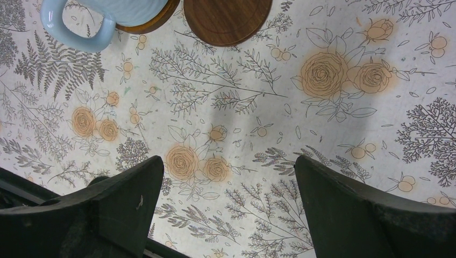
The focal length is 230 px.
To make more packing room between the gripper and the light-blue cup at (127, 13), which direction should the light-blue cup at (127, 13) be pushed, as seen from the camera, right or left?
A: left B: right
A
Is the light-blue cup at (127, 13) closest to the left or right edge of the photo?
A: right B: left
B
